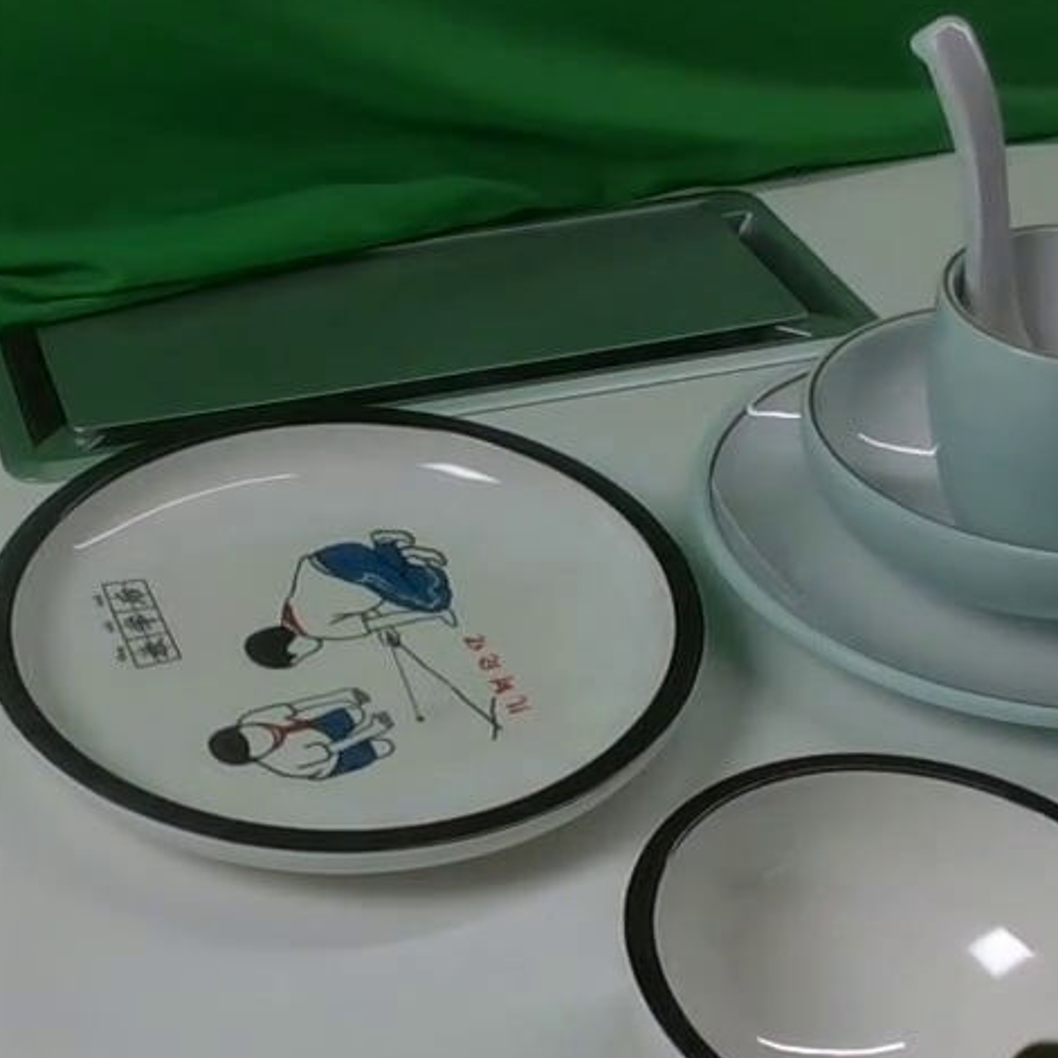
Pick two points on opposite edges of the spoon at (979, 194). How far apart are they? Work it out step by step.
Physical span ≈ 9.0 cm
Edge pixels: (943, 17), (1009, 342)
Span in the image = sqrt((1009 - 943)^2 + (342 - 17)^2) = 332 px
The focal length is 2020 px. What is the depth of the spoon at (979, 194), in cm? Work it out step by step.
Depth = focal length * physical span / span in the image = 2020 * 9.0 / 332 = 54.8 cm
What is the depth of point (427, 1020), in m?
0.468
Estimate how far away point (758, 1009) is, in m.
0.446
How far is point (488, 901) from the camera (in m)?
0.498
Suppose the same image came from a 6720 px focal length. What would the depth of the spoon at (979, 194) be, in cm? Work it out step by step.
Depth = focal length * physical span / span in the image = 6720 * 9.0 / 332 = 182.2 cm
